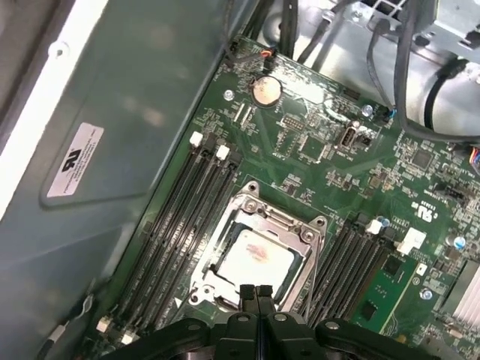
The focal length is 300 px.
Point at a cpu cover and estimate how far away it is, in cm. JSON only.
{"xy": [281, 217], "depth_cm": 21.2}
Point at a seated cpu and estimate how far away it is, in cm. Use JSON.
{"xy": [256, 259], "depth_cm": 21.1}
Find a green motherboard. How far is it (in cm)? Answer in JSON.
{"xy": [314, 150], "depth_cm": 21.7}
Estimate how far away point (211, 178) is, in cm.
21.6
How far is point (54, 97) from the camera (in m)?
0.072
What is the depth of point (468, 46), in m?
0.136
